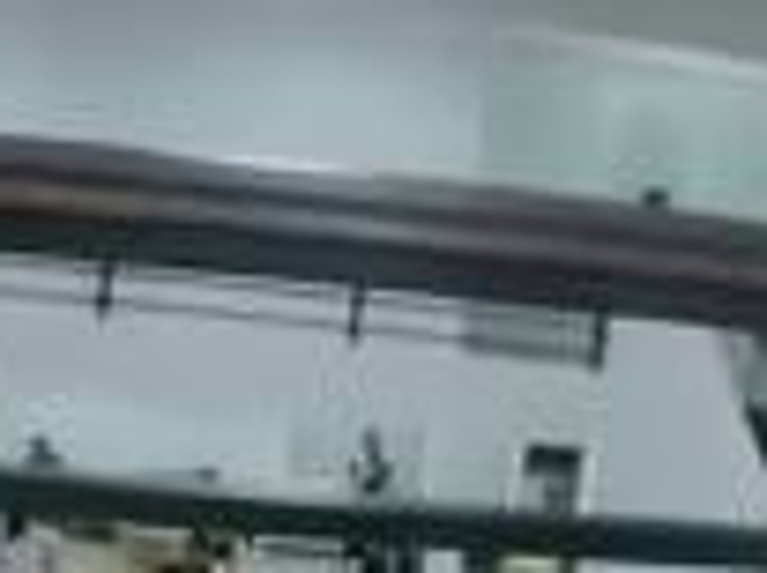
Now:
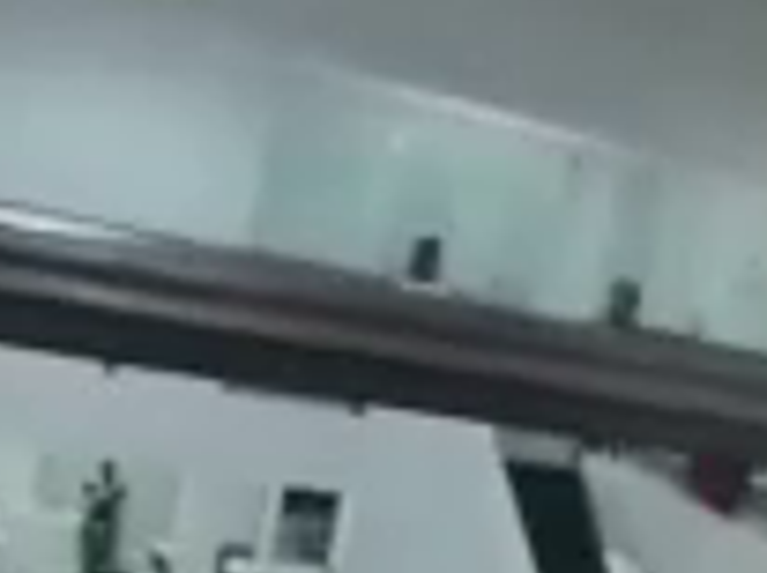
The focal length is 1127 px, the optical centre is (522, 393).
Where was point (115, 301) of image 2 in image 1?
[351, 228]
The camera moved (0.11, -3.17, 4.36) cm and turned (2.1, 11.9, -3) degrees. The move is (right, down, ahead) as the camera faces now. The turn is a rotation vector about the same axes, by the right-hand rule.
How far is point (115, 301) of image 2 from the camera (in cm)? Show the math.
Match in image 1: (351, 228)
Lens distortion: too large to triangulate
Depth by eye ≈ 63.0 cm
